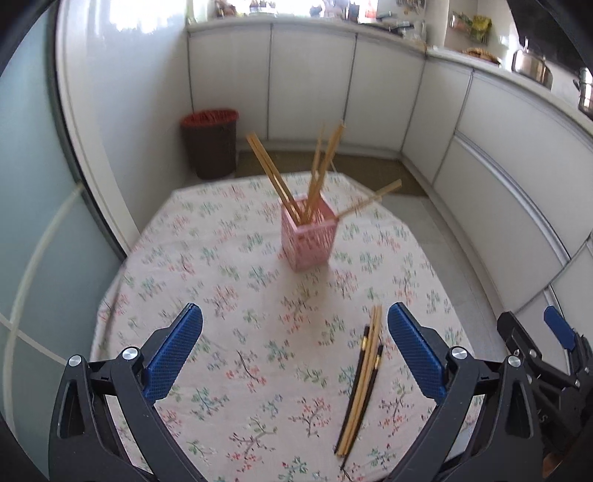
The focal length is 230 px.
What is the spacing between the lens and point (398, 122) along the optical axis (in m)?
1.09

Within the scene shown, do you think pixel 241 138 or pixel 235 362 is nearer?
pixel 235 362

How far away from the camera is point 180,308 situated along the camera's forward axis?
32.2cm

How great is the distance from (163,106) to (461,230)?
1.34 metres

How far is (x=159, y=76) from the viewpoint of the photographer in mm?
561

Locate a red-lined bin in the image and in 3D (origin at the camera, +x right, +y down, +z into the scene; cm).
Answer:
(209, 142), at (-36.9, -42.4, 85.4)

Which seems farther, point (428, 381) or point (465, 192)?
point (465, 192)

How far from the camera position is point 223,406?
0.23 m

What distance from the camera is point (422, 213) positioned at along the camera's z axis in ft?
3.18

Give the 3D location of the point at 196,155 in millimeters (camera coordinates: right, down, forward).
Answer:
(-451, -392, 909)

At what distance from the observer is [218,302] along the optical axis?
0.34 m

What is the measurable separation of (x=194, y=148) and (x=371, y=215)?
80.9 centimetres

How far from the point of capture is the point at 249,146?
1.19 meters

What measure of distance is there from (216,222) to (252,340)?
0.26 m

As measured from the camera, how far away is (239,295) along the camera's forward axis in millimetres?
351

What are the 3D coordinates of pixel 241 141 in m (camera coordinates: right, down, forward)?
(-0.303, -0.558, 1.155)

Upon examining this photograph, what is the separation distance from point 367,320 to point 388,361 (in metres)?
0.08

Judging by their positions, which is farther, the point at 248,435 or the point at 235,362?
the point at 235,362
